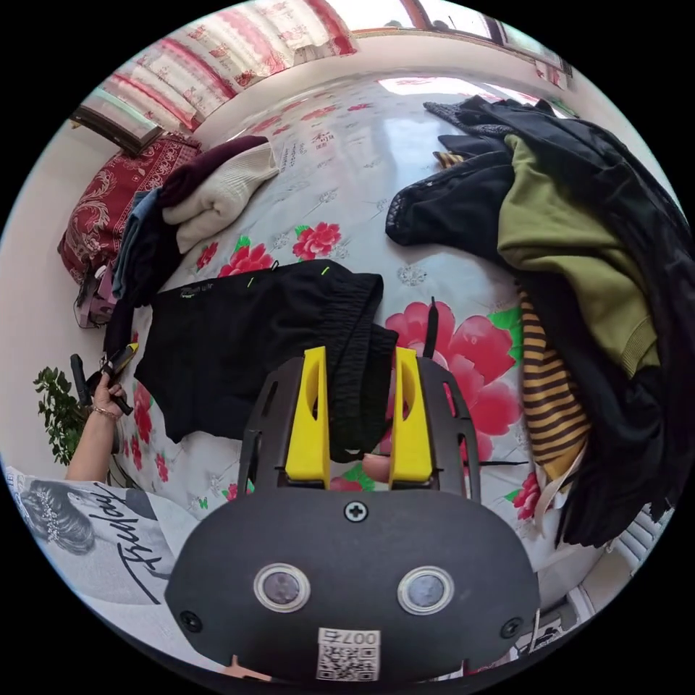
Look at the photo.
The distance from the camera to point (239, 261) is 32.9 cm.
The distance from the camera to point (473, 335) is 19.1 cm.
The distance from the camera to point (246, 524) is 3.9 cm.
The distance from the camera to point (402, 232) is 22.5 cm.
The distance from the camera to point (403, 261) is 23.1 cm.
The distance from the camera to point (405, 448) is 6.5 cm.
